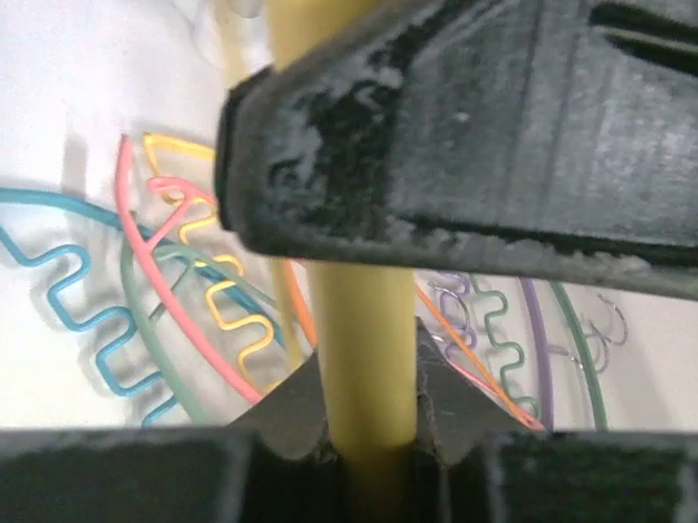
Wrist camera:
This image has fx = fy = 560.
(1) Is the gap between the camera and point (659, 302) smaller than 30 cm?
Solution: Nope
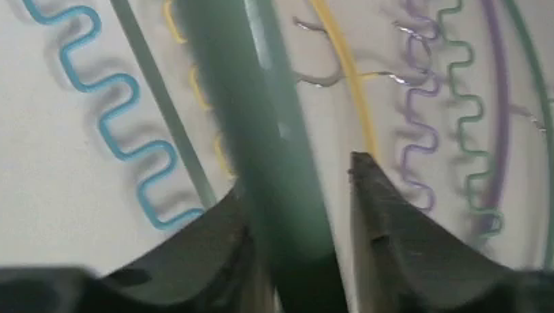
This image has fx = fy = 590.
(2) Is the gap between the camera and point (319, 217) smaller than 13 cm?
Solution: Yep
